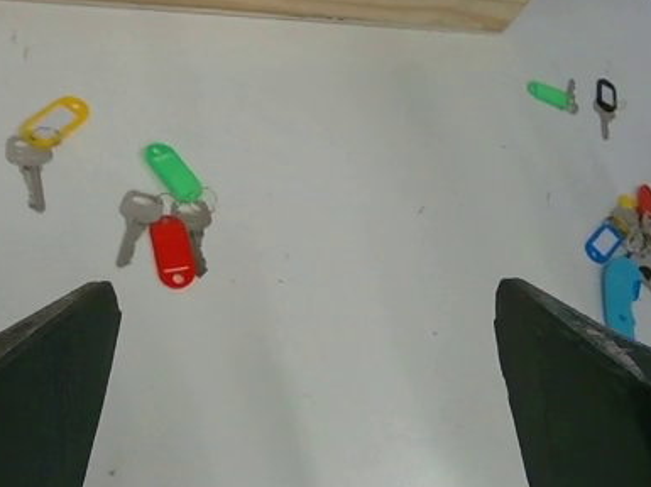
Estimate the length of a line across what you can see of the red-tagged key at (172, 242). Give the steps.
Real span: about 4.6 cm
Edges: (167, 217), (181, 288)
Span in pixels = sqrt((181 - 167)^2 + (288 - 217)^2) = 72 px
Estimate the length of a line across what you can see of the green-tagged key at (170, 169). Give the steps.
Real span: about 4.9 cm
Edges: (151, 143), (195, 202)
Span in pixels = sqrt((195 - 151)^2 + (202 - 143)^2) = 74 px
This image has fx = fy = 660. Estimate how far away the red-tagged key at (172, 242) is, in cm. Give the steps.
Depth = focal length * real span / span in pixels = 660 * 4.6 / 72 = 42.2 cm
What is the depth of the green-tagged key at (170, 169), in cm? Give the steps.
Depth = focal length * real span / span in pixels = 660 * 4.9 / 74 = 43.7 cm
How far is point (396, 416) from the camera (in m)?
0.406
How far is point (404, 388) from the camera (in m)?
0.419
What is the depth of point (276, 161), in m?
0.467
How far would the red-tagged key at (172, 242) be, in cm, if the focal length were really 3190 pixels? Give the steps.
Depth = focal length * real span / span in pixels = 3190 * 4.6 / 72 = 203.8 cm
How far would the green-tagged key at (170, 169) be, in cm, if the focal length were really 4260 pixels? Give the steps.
Depth = focal length * real span / span in pixels = 4260 * 4.9 / 74 = 282.1 cm
